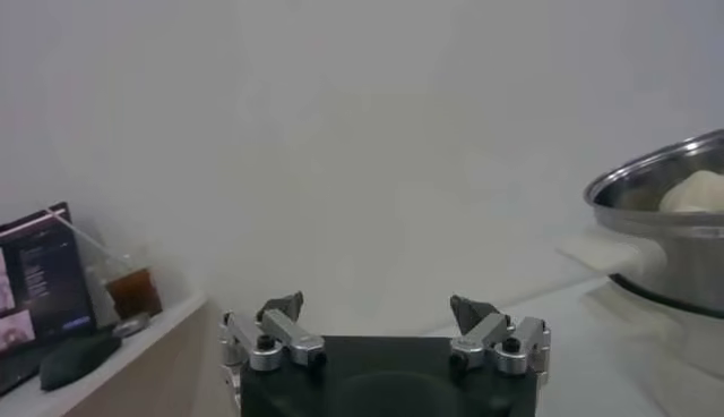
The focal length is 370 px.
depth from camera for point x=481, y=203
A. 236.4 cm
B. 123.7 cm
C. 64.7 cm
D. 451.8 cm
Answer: C.
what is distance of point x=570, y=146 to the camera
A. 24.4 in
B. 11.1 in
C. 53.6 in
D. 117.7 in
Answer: A.
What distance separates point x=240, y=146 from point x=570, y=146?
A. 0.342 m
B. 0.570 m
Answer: B.
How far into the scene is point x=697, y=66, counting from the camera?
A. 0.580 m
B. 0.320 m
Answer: A.
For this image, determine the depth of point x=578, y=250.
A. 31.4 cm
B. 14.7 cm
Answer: A.
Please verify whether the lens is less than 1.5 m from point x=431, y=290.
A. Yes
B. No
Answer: A.
